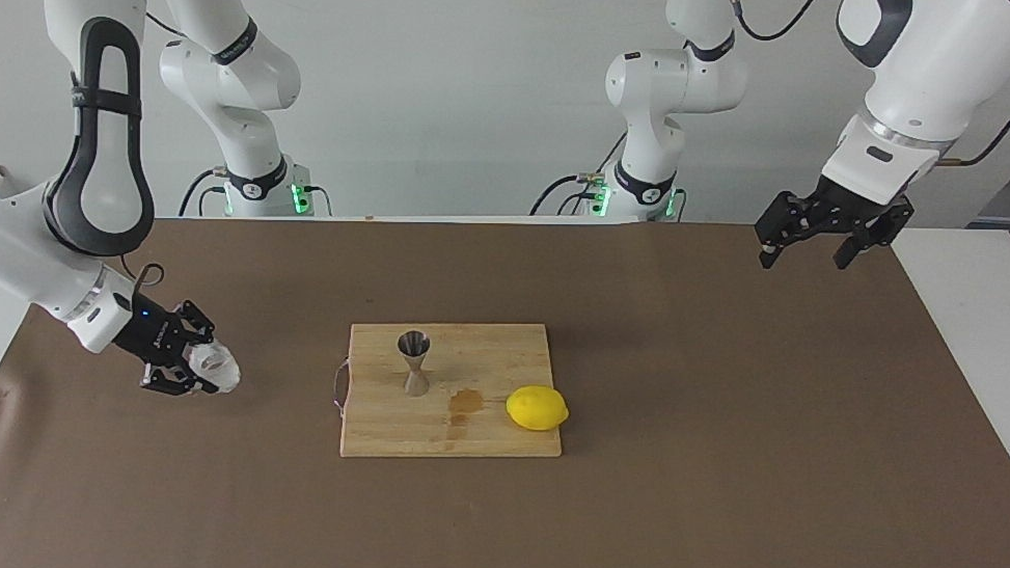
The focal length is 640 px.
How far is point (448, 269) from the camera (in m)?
1.180
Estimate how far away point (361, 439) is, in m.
0.951
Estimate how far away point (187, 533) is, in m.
0.882
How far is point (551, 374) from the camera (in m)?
1.033
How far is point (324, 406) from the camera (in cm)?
100.3
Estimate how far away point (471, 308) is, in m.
1.129
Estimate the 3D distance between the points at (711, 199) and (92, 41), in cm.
184.2
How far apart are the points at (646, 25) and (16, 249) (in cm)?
147.3
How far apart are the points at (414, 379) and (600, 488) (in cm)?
32.1
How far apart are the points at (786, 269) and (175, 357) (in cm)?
106.4
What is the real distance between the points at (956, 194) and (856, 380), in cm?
149.2
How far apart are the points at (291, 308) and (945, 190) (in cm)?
213.3
